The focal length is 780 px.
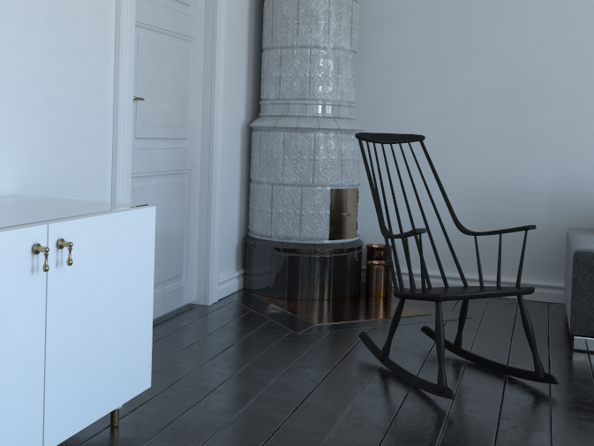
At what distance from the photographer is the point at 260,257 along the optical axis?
4.75 m

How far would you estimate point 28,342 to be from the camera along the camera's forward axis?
6.51 feet

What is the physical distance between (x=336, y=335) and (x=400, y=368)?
67 centimetres

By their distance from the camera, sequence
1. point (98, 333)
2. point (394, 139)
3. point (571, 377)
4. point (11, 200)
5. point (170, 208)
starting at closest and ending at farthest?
point (98, 333) < point (571, 377) < point (394, 139) < point (170, 208) < point (11, 200)

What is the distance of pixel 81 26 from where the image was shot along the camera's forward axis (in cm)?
305

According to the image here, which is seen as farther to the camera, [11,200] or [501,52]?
[11,200]

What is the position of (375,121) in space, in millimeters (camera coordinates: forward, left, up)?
(5129, -519, 673)

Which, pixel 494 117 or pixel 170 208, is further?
pixel 494 117

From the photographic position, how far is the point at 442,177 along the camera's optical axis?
5.03 m

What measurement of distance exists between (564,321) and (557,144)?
3.64ft

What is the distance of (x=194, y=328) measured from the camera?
392cm

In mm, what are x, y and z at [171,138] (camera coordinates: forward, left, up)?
(4001, 652, 441)

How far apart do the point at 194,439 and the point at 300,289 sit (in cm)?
218

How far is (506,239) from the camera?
4.96 meters

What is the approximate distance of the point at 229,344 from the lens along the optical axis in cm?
365

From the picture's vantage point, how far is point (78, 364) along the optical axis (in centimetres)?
222

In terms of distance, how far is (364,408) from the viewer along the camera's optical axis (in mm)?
2898

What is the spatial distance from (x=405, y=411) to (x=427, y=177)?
2429mm

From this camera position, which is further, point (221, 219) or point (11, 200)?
point (11, 200)

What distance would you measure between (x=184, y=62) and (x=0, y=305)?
2.45 meters

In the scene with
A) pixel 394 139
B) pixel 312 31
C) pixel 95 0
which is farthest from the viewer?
pixel 312 31

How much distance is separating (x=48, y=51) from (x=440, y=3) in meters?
2.89

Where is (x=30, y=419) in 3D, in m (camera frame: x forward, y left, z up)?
(2.02, 0.69, -0.50)
